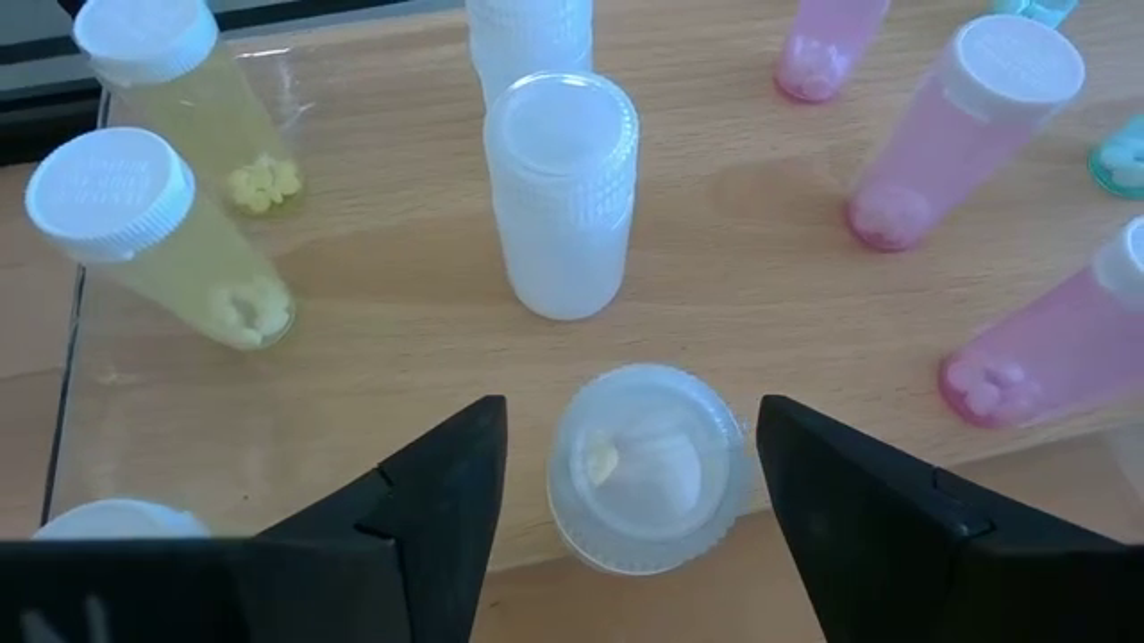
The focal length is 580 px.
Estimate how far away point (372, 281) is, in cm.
16.9
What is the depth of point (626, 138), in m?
0.12
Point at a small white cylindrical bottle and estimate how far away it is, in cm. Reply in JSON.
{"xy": [562, 122], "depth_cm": 11.5}
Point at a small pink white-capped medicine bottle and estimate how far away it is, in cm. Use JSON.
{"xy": [1055, 359], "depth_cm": 12.7}
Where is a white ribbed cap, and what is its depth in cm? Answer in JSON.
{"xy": [109, 199], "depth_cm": 10.8}
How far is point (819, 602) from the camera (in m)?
0.08
